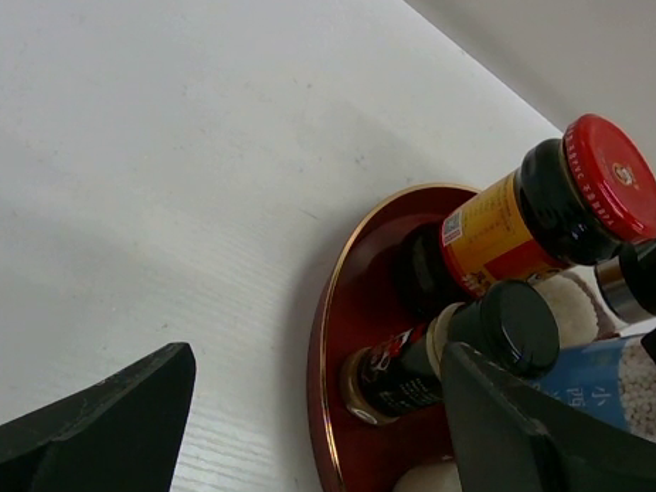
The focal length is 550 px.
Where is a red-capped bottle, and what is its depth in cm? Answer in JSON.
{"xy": [580, 197], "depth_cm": 24.0}
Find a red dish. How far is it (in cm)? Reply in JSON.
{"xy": [363, 460], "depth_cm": 27.7}
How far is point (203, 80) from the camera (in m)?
0.31
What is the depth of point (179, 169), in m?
0.28
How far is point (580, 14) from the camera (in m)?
0.51
